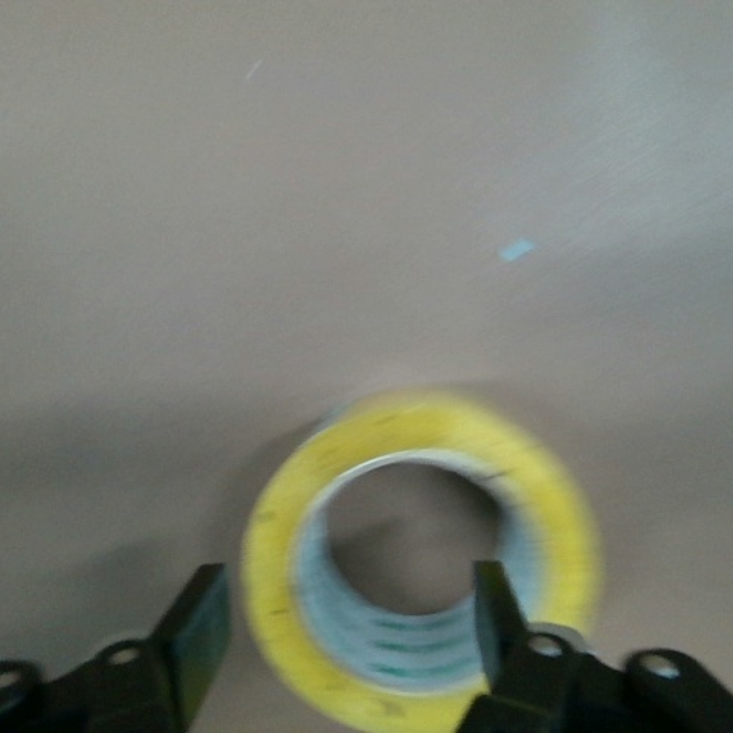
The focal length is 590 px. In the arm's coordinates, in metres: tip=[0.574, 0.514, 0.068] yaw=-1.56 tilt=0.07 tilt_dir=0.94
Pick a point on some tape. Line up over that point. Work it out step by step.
Tape: at (376, 668)
Going straight down, the gripper lands at: (372, 509)
Gap right in the picture ≈ 0.004 m
Gap up in the picture ≈ -0.042 m
Picture right, in the arm's axes = (cos(yaw), sin(yaw)) = (cos(-1.56), sin(-1.56)) = (0.011, -1.000)
Picture up, in the arm's axes = (-sin(yaw), cos(yaw)) = (1.000, 0.011)
Move = gap right × picture right + gap up × picture up = 0.004 × (0.011, -1.000) + (-0.042) × (1.000, 0.011) = (-0.042, -0.004) m
Goal = tip + move = (0.574, 0.514) + (-0.042, -0.004) = (0.532, 0.510) m
Distance to move = √((-0.042)² + (-0.004)²) = 0.042 m
Already lined up (within 0.02 m)? 0.042 ≥ 0.02, so no
